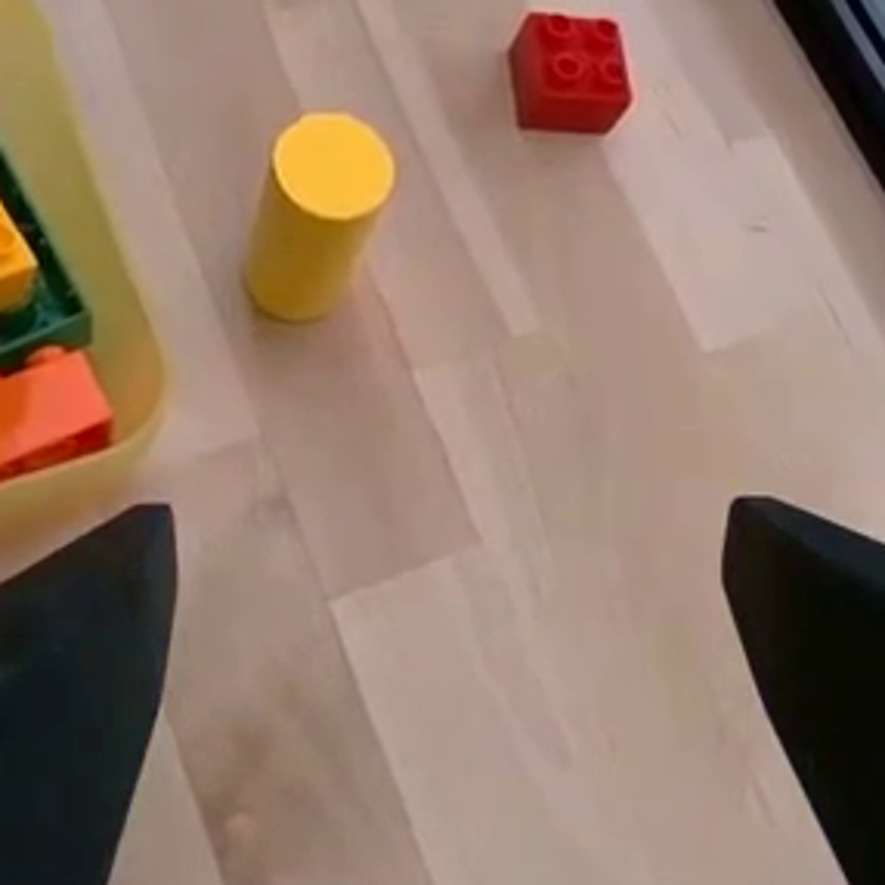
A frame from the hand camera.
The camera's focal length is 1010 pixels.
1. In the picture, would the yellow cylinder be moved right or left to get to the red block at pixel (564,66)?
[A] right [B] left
A
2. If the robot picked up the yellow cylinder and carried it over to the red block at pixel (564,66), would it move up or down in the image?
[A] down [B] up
B
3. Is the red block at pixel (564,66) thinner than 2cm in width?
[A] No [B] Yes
A
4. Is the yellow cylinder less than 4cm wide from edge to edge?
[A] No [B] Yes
B
